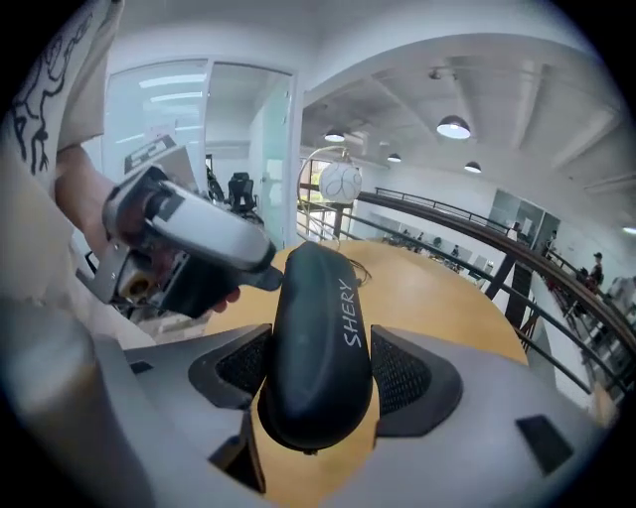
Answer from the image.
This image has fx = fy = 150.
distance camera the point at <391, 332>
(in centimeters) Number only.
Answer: 7
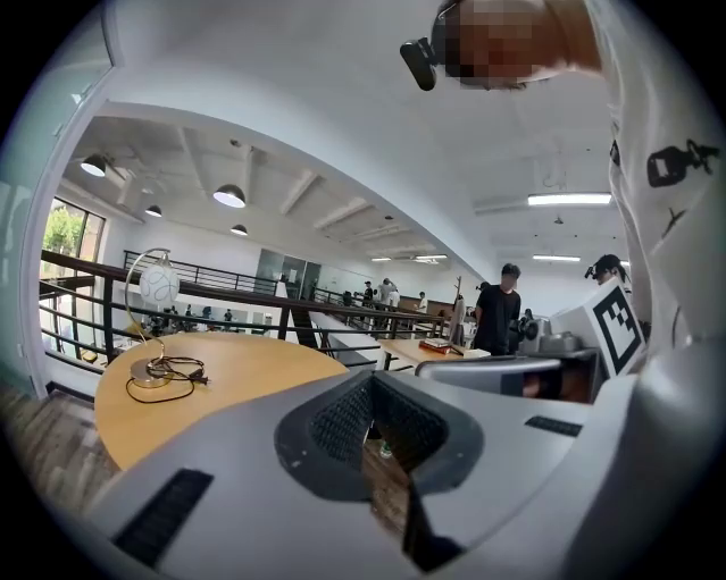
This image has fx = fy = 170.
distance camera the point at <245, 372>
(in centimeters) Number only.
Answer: 57
